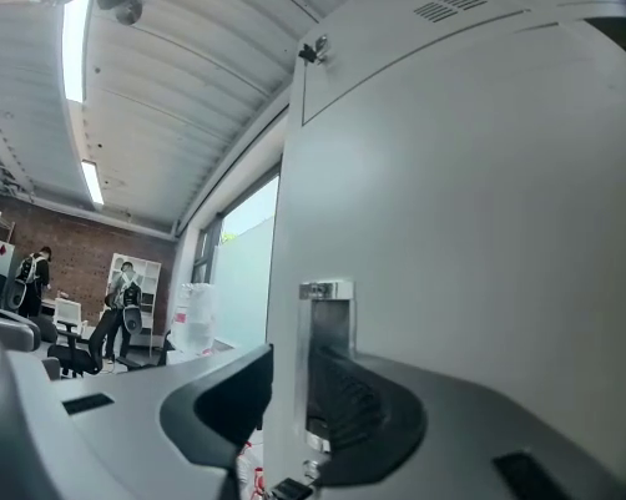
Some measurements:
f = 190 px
From the viewpoint of this photo, pixel (x=318, y=202) is 143 mm away.
From the viewpoint of this photo, pixel (x=166, y=317) is 3183 mm away.
From the viewpoint of this photo, pixel (x=432, y=365) is 68 mm away.
From the viewpoint of this photo, pixel (x=176, y=120) is 1412 mm away.
From the viewpoint of this photo, pixel (x=462, y=202) is 76 mm away.
From the viewpoint of this photo, pixel (x=339, y=240) is 121 mm away.
